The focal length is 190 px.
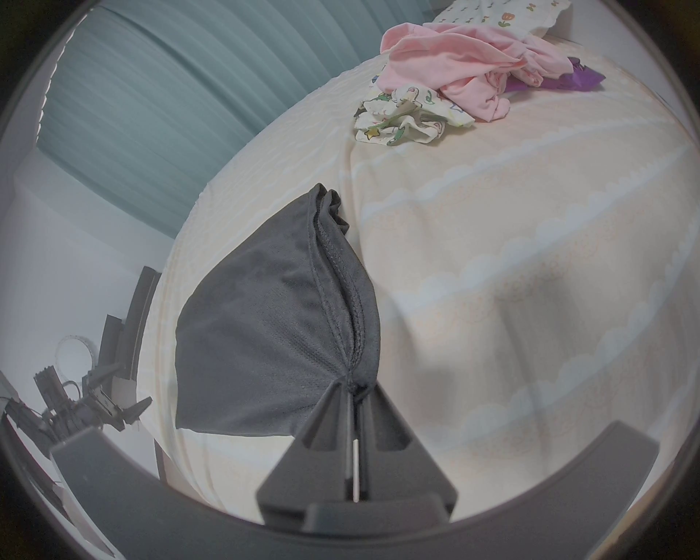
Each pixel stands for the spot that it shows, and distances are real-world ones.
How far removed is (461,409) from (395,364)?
1.67 inches

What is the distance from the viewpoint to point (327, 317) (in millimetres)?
115

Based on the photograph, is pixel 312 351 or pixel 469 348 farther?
pixel 312 351

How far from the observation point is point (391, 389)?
0.305 ft

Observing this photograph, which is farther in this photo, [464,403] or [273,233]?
[273,233]

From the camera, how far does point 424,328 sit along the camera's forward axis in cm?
9.8

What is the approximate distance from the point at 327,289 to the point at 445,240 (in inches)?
3.23

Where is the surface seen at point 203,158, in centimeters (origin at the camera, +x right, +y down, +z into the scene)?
(-120.6, -100.7, 114.0)

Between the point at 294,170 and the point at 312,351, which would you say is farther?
the point at 294,170

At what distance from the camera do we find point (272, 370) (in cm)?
12.4

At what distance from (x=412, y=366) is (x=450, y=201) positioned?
114 millimetres

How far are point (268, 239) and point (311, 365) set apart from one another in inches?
5.16

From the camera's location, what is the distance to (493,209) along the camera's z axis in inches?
4.06

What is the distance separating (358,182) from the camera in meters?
0.173

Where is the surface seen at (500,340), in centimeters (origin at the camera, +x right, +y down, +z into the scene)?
(7.6, 3.0, 7.7)

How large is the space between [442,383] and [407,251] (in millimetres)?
82

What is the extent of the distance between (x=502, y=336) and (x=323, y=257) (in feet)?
0.385

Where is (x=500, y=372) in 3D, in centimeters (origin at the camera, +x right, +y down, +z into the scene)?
(7.3, 4.5, 7.1)

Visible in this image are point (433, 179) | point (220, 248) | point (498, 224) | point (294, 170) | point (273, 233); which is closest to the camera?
point (498, 224)

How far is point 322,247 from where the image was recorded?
0.135m

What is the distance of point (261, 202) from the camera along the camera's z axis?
29.4cm

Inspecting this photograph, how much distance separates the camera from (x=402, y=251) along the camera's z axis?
0.404ft

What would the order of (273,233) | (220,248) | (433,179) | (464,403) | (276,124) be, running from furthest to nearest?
1. (276,124)
2. (220,248)
3. (273,233)
4. (433,179)
5. (464,403)
